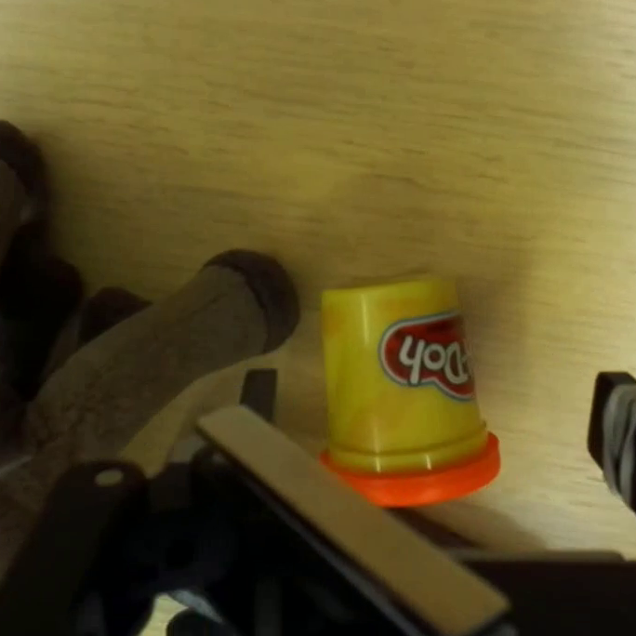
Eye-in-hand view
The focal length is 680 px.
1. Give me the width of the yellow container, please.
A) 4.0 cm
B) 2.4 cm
A)
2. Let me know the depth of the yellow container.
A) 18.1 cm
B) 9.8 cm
A)
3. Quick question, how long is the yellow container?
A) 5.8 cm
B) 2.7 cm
A)
